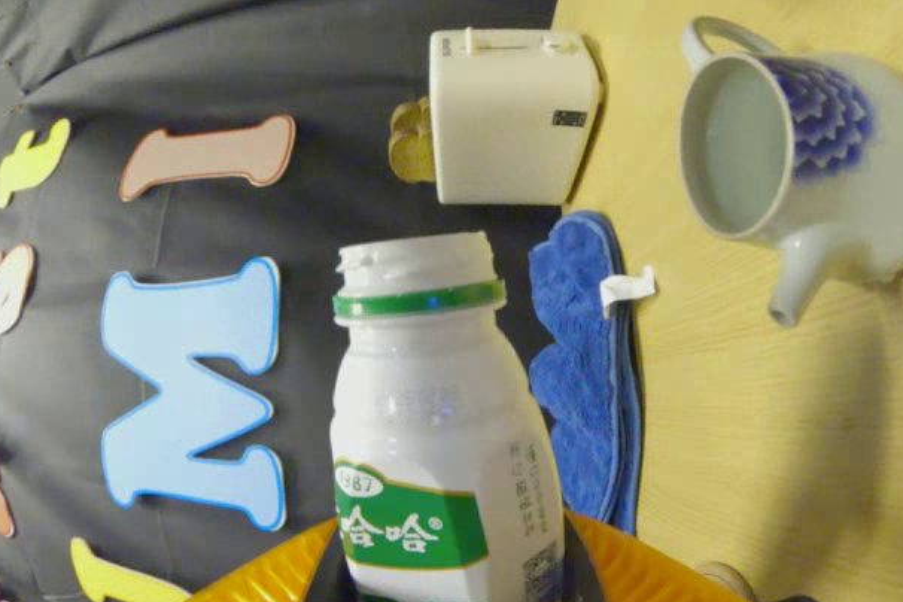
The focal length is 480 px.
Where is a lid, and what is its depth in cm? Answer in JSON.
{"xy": [414, 273], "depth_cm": 9.5}
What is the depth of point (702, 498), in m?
0.255
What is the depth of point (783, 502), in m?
0.173
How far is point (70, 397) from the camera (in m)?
0.603
